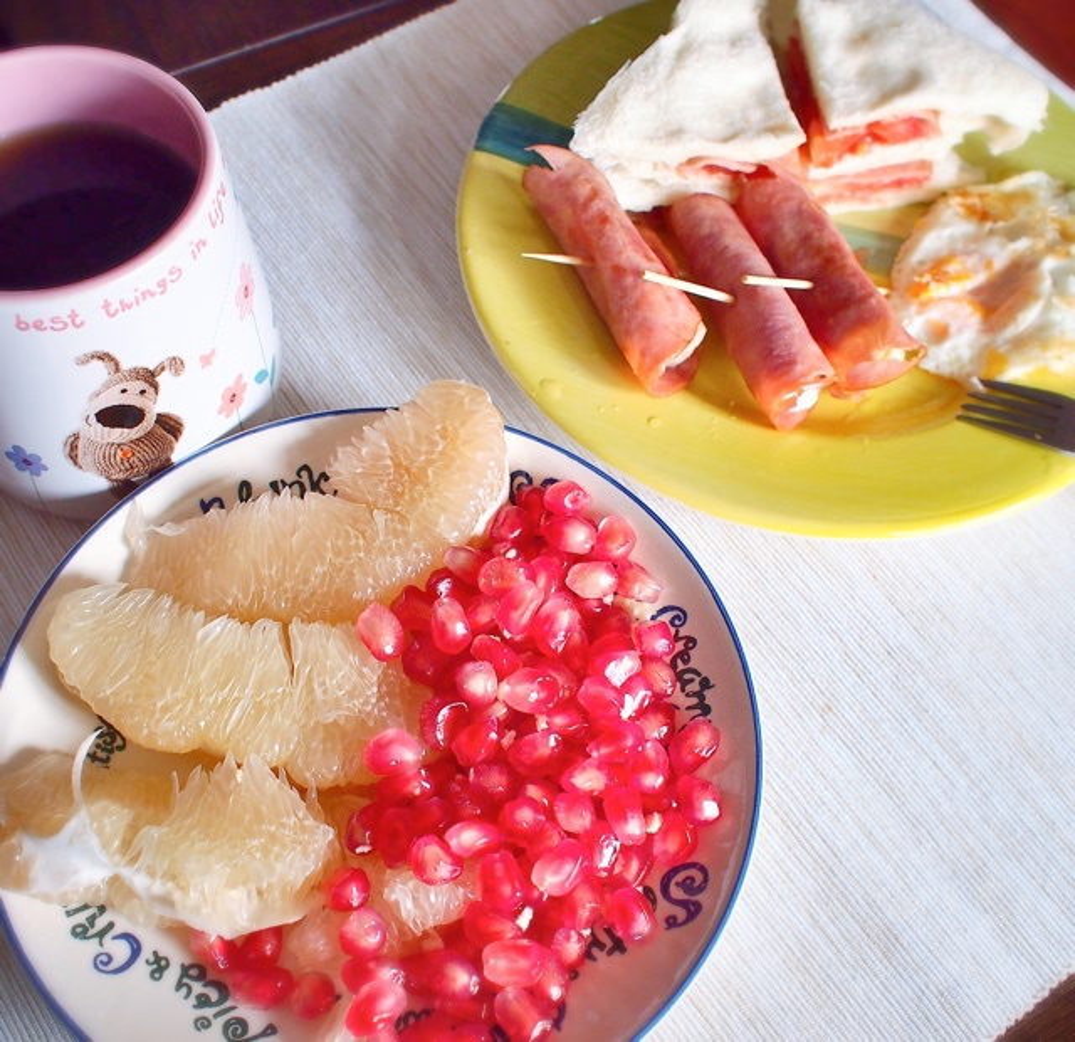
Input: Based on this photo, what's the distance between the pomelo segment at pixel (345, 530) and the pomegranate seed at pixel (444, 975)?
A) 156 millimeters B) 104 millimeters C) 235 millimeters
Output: B) 104 millimeters
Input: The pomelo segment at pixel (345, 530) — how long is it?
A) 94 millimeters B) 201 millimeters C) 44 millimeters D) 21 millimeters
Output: A) 94 millimeters
